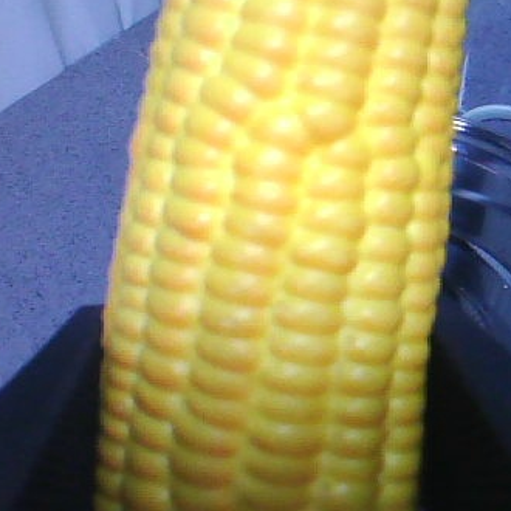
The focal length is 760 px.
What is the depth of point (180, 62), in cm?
9.7
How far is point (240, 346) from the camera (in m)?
0.090
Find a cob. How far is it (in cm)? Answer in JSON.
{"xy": [296, 96], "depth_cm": 9.1}
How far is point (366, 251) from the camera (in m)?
0.092
